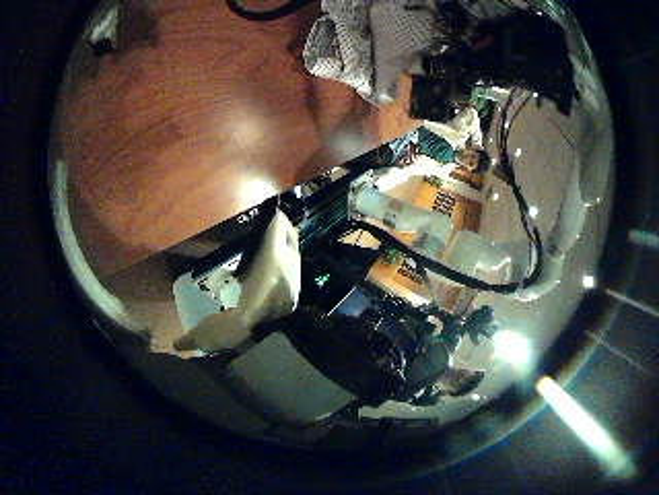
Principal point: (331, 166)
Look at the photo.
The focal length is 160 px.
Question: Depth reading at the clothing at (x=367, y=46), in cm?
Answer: 20.3 cm

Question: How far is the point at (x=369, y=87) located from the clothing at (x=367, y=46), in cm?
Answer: 6.9 cm

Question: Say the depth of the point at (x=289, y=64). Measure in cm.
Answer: 17.6 cm

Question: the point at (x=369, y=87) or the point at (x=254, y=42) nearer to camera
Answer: The point at (x=254, y=42)

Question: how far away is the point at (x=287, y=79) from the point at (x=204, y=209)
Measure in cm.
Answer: 19.3 cm

